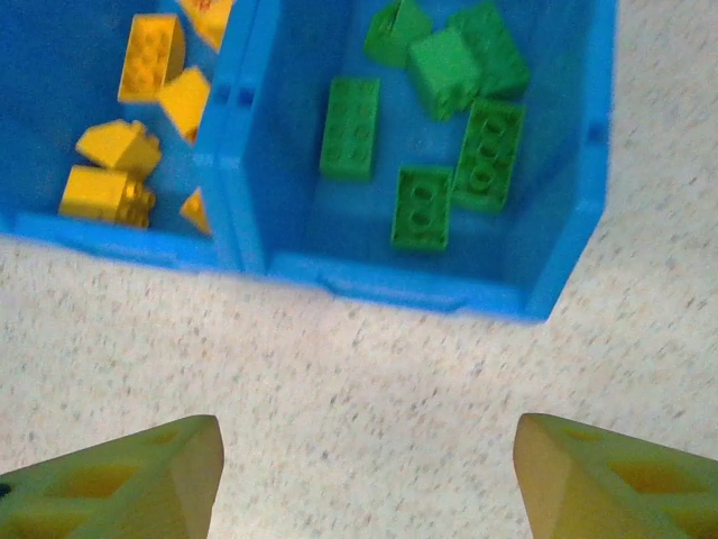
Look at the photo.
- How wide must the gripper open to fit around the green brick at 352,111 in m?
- About 0.031 metres, judging by the image.
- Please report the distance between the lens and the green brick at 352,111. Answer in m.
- It's about 0.278 metres away.
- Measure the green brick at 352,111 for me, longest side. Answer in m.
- It's about 0.066 metres long.
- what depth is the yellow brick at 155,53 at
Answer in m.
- The depth is 0.297 metres.
